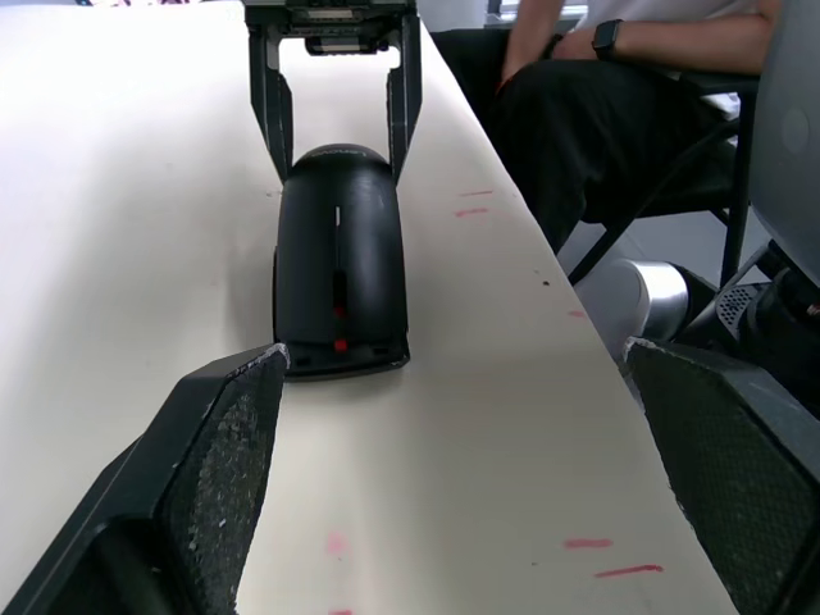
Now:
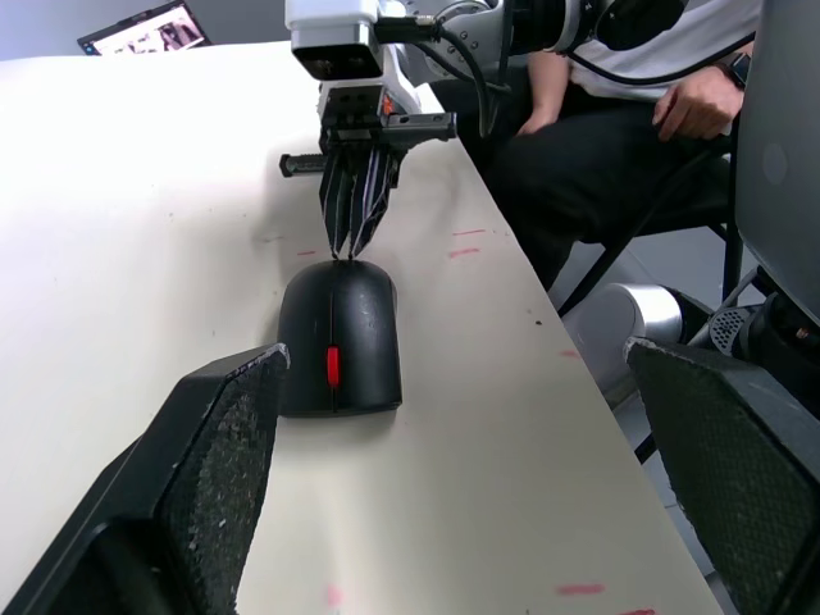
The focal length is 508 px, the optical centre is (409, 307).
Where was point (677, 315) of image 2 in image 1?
[683, 292]
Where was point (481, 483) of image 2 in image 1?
[486, 441]
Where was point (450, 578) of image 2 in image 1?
[454, 534]
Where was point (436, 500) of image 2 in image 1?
[440, 456]
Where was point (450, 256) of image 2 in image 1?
[458, 217]
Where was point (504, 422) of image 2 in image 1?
[511, 381]
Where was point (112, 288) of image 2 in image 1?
[106, 238]
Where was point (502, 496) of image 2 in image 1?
[509, 454]
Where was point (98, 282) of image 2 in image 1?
[92, 231]
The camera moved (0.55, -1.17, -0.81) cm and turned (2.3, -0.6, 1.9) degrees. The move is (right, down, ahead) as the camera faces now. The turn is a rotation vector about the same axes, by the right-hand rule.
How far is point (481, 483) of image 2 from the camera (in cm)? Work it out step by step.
In image 1: (486, 441)
Lens distortion: small
Corrected for the turn = (486, 441) rotated by (-2.3, 0.6, -1.9) degrees = (497, 461)
Shift in y = 461 − 483 = -22 px
Pixels from centre = 461 − 307 = 154 px
Depth = (focal length × move down − pixels from centre × move ahead) ÷ shift = (508 × (-1.17) − 154 × (-0.81)) ÷ (-22) = (-594.36 − (-124.74)) ÷ (-22) = -469.62 ÷ (-22) = 21.3 cm
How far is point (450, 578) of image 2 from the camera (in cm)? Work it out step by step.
In image 1: (454, 534)
Lens distortion: small
Corrected for the turn = (454, 534) rotated by (-2.3, 0.6, -1.9) degrees = (468, 557)
Shift in y = 557 − 578 = -21 px
Pixels from centre = 557 − 307 = 250 px
Depth = (focal length × move down − pixels from centre × move ahead) ÷ shift = (508 × (-1.17) − 250 × (-0.81)) ÷ (-21) = (-594.36 − (-202.5)) ÷ (-21) = -391.86 ÷ (-21) = 18.7 cm
